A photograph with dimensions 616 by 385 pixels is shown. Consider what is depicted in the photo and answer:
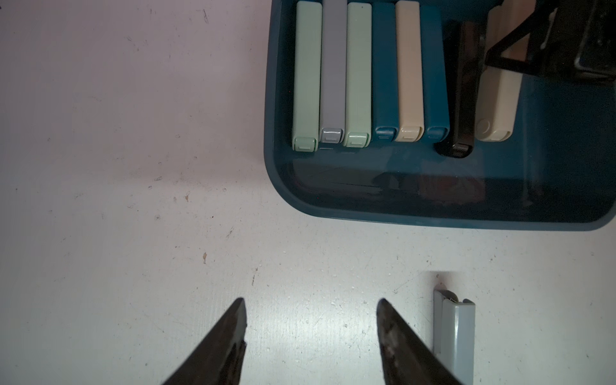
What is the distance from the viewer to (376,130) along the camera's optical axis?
0.751 ft

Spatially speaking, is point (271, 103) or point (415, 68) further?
point (415, 68)

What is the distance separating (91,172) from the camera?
0.725ft

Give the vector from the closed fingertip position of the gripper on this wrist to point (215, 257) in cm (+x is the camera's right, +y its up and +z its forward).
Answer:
(-9.8, -1.7, 13.3)

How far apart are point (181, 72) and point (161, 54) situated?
28 millimetres

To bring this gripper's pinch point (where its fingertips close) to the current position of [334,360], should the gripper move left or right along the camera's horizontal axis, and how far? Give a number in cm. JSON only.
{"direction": "right", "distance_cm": 2.9}

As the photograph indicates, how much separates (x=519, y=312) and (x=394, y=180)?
0.217 m

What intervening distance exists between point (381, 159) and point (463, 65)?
133 millimetres

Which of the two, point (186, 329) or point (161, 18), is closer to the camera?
point (186, 329)

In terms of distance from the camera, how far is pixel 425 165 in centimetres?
26.2

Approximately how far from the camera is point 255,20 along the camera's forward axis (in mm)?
253

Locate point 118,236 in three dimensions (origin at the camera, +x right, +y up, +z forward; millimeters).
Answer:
(-193, -45, 219)

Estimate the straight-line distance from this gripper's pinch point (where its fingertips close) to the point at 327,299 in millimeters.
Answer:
159

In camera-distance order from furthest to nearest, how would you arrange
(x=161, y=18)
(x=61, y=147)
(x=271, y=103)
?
1. (x=161, y=18)
2. (x=61, y=147)
3. (x=271, y=103)

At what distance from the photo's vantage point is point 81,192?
21.8 cm

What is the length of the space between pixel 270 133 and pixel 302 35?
0.128m

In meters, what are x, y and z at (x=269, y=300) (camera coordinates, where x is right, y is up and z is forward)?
(-0.041, -0.112, 0.232)

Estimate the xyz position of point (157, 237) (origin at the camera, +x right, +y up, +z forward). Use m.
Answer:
(-0.156, -0.046, 0.223)

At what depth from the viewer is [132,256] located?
8.63 inches

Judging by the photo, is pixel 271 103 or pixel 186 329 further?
pixel 186 329

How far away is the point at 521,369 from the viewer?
256 mm

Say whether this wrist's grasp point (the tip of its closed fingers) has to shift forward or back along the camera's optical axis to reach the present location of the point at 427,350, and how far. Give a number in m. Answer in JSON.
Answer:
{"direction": "back", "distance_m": 0.028}

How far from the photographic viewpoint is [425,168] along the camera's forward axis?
0.261 metres

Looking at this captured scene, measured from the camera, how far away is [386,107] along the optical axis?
0.755 feet

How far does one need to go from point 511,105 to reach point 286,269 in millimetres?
294

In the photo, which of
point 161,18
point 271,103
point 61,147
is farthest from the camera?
point 161,18

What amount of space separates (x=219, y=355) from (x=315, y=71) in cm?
23.4
